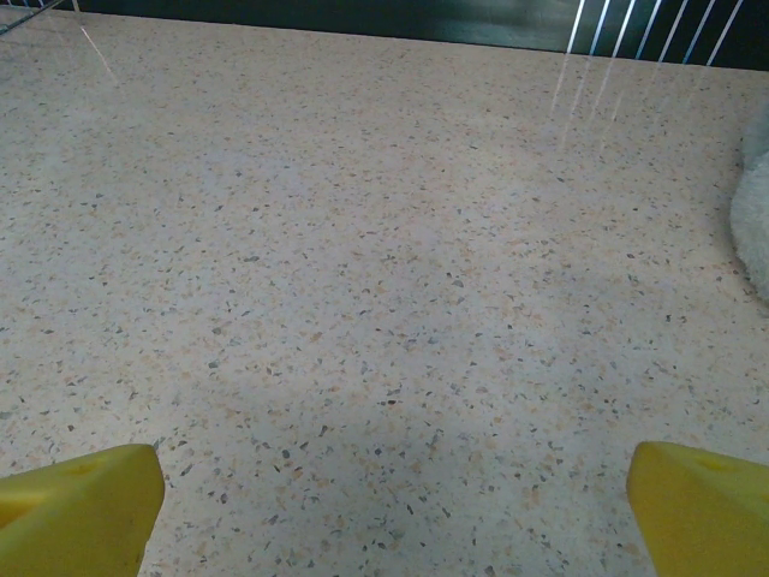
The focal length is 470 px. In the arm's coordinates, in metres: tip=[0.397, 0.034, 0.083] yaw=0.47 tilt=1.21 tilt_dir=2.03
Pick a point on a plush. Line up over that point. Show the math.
Plush: pixel (749, 215)
Where the gripper would land: (387, 561)
Gap right in the picture ≈ 0.168 m
Gap up in the picture ≈ 0.137 m
Picture right, in the arm's axes = (cos(yaw), sin(yaw)) = (cos(0.47), sin(0.47)) = (0.892, 0.453)
Picture up, in the arm's axes = (-sin(yaw), cos(yaw)) = (-0.453, 0.892)
Move = gap right · picture right + gap up · picture up = 0.168 · (0.892, 0.453) + 0.137 · (-0.453, 0.892) = (0.088, 0.198) m
Target = tip + move = (0.397, 0.034) + (0.088, 0.198) = (0.485, 0.232) m
Length of the move = √(0.088² + 0.198²) = 0.217 m
Lined up before moving (within 0.02 m)? 0.217 ≥ 0.02, so no
